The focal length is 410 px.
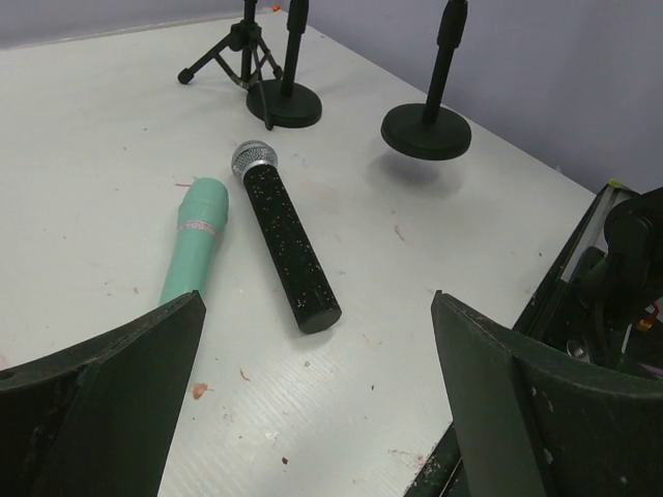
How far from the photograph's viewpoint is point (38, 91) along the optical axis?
1.619ft

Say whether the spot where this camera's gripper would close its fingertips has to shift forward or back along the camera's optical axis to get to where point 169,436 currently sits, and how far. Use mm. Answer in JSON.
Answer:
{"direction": "back", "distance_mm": 28}

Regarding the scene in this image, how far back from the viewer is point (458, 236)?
489 mm

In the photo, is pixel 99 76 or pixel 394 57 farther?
pixel 394 57

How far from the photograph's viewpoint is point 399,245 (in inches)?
17.91

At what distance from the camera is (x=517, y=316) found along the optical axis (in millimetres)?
424

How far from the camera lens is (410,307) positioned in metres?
0.401

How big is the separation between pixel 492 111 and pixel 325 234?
0.462 meters

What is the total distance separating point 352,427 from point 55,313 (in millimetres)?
250

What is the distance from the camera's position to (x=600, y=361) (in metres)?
0.397

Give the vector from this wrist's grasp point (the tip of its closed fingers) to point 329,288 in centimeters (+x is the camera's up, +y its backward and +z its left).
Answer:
(-1.2, -20.7, -0.3)

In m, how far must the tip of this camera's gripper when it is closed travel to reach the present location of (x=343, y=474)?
0.196

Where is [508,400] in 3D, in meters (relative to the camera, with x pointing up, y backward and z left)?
(-0.031, -0.086, -0.037)

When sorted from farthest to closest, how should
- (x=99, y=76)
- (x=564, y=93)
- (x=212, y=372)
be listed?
1. (x=564, y=93)
2. (x=99, y=76)
3. (x=212, y=372)

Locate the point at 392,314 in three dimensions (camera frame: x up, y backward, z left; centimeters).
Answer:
(-5.8, -39.0, -5.5)

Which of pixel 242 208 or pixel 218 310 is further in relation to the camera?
pixel 242 208

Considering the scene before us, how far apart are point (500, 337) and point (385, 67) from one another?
80.1 centimetres

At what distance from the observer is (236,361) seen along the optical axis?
1.062 feet

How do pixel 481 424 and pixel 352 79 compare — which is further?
pixel 352 79

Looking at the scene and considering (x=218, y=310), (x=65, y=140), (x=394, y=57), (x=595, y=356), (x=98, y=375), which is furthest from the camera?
(x=394, y=57)

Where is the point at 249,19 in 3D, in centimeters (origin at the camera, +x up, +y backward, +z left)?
(29.7, -51.0, 10.8)

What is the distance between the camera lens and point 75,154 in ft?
1.431

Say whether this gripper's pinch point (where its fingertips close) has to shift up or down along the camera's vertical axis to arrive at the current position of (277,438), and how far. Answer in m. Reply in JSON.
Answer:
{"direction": "down", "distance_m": 0.115}

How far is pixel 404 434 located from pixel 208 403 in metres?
0.152

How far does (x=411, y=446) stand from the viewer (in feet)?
1.018

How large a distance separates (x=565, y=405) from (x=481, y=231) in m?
0.467
